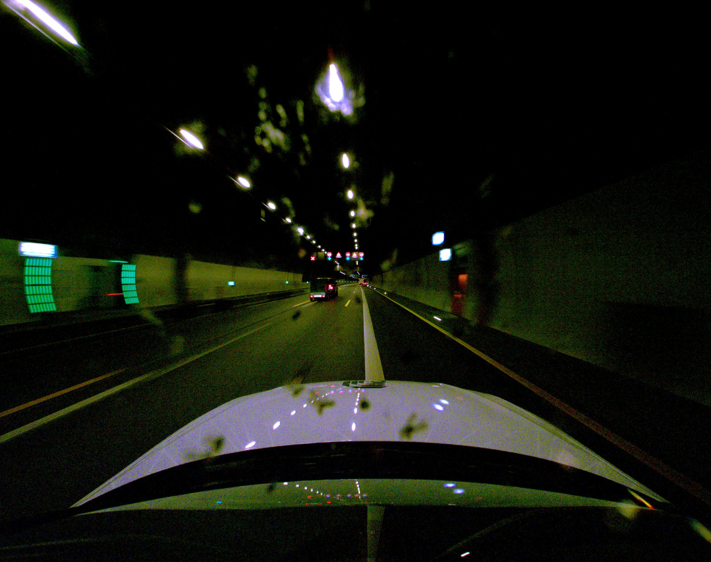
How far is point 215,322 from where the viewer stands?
10243mm

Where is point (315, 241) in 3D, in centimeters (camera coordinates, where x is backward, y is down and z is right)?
(-4063, -575, -693)

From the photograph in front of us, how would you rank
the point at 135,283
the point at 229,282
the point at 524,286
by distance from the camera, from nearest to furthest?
the point at 524,286, the point at 135,283, the point at 229,282

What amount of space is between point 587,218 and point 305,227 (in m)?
29.2

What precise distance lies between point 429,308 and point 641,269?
9922 millimetres

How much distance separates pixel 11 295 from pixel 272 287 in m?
27.8

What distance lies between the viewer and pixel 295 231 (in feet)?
104

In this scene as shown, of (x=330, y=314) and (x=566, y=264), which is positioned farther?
(x=330, y=314)

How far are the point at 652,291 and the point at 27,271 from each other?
58.7 feet

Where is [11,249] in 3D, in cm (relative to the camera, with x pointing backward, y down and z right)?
(-950, -105, -1246)

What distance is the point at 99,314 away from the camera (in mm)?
12359

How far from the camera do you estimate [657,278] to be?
382cm

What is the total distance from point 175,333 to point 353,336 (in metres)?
5.54

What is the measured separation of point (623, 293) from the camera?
14.2ft

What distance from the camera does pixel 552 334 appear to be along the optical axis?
5718 mm

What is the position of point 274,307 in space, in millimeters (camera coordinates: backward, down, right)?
(-15781, 1642, -5064)

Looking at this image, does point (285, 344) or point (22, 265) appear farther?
point (22, 265)

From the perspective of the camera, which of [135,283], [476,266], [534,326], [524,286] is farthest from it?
[135,283]

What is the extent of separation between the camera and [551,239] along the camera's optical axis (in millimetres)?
5826

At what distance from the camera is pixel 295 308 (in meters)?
15.1

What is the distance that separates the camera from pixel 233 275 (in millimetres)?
26213

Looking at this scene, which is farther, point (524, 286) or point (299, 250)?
point (299, 250)

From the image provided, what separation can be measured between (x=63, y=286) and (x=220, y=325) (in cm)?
839
